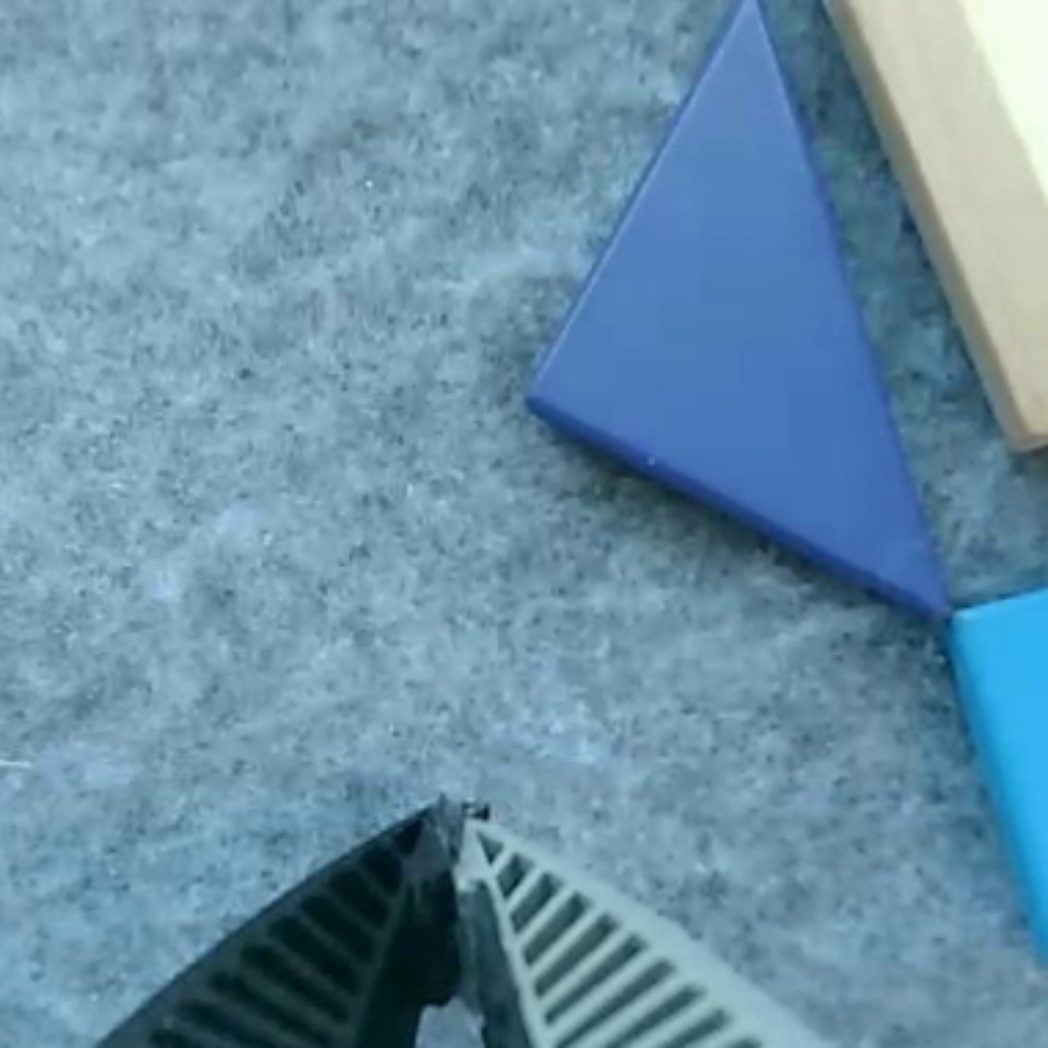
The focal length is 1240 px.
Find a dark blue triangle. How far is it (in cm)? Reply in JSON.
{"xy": [711, 358], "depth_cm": 12.2}
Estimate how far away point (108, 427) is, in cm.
14.3
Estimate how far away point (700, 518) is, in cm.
13.1
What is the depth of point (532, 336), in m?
0.14
